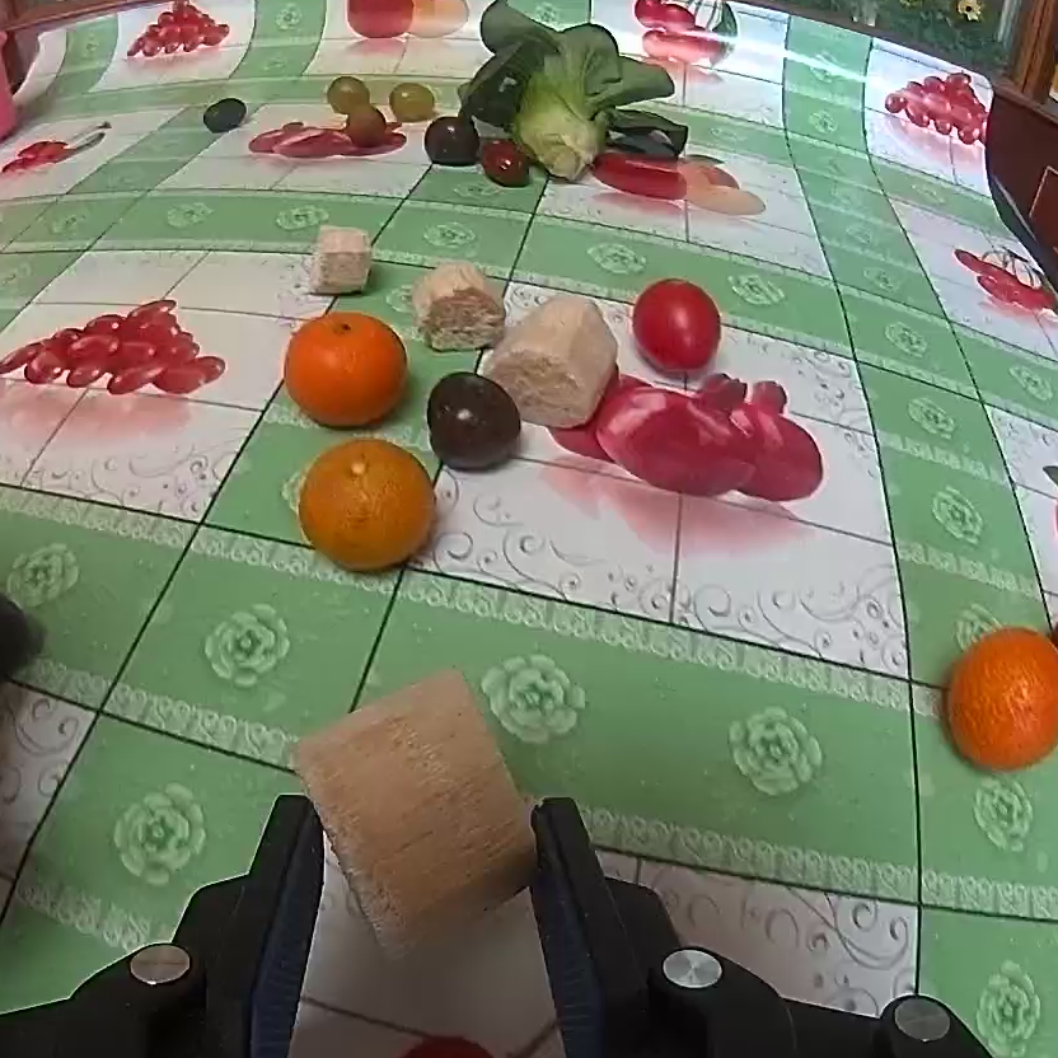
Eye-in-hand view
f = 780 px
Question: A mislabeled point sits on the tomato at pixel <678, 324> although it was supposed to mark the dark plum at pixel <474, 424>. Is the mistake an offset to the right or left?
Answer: Right.

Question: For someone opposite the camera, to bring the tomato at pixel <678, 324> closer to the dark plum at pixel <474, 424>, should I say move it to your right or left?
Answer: Right.

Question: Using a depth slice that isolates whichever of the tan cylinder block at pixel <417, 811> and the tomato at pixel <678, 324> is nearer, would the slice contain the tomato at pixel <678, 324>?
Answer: No.

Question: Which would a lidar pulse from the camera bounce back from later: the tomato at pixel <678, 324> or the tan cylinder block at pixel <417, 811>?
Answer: The tomato.

